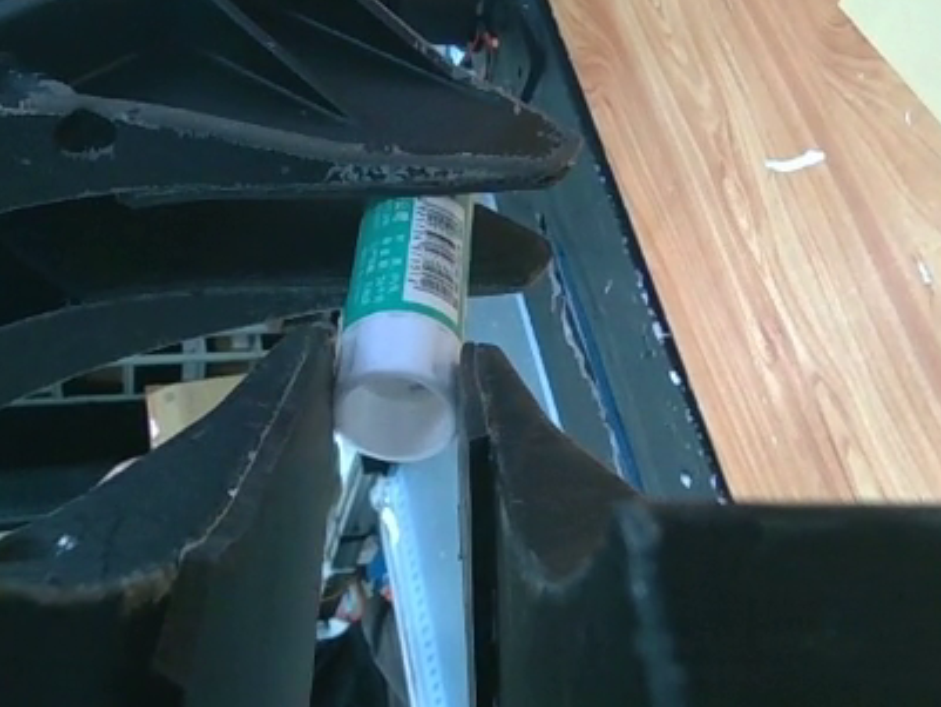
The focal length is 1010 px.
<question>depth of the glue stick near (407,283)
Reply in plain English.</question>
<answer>From where the picture was taken, the glue stick near (407,283) is about 15.1 centimeters away.</answer>
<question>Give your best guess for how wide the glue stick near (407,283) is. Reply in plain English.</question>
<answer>A grasp on the glue stick near (407,283) requires a jaw opening of about 1.7 centimeters.</answer>
